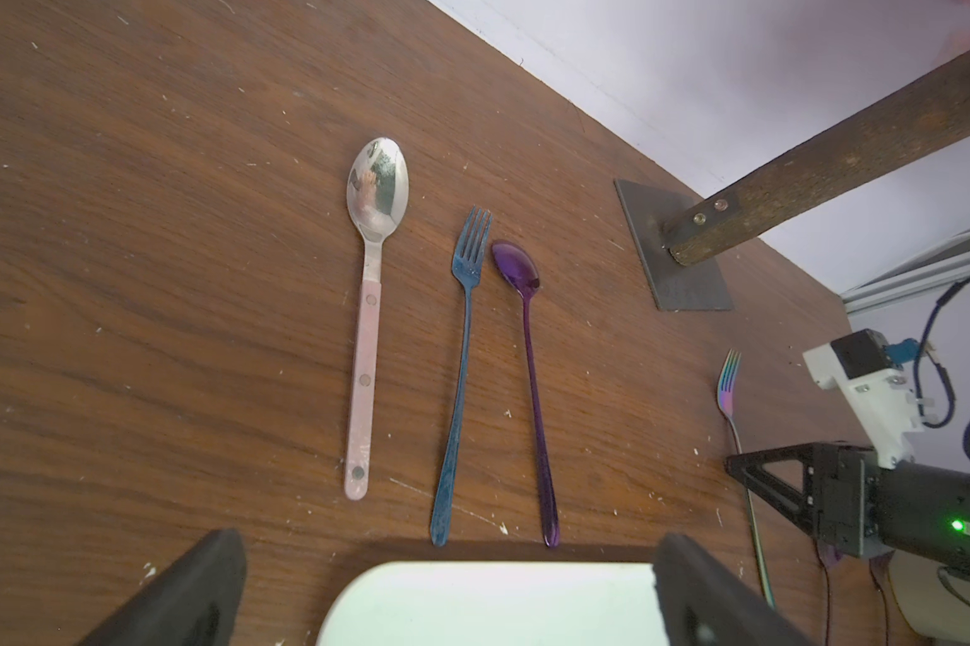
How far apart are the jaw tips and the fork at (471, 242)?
26.4cm

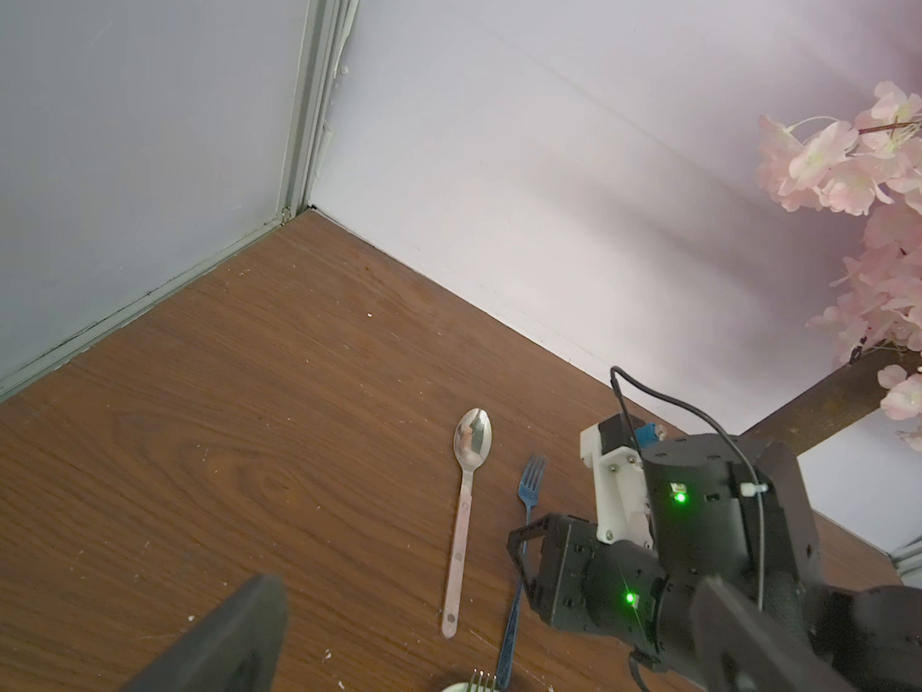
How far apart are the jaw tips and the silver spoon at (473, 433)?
37.0cm

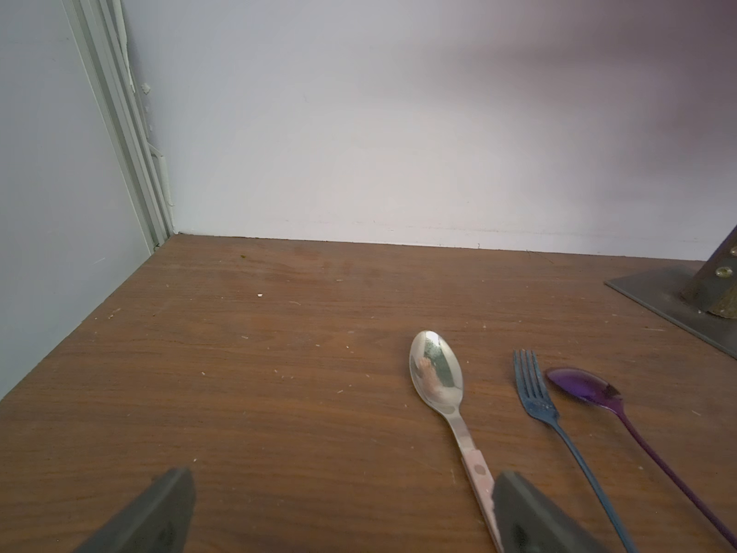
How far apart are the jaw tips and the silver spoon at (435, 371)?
19.4cm

